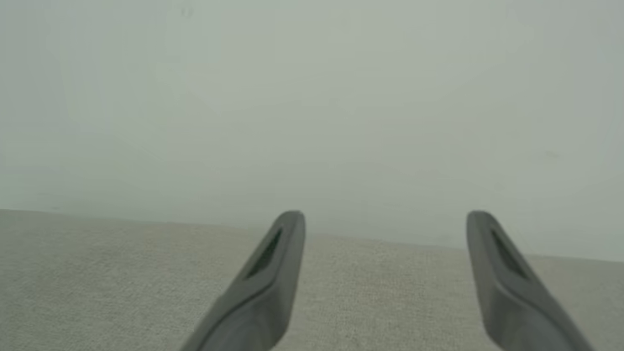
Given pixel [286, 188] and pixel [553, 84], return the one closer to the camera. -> Pixel [553, 84]
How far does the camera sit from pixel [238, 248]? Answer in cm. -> 46.5cm
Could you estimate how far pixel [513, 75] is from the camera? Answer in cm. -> 53.4cm
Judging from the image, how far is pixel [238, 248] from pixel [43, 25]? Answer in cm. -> 53.6cm
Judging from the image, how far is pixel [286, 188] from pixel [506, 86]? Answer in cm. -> 37.3cm
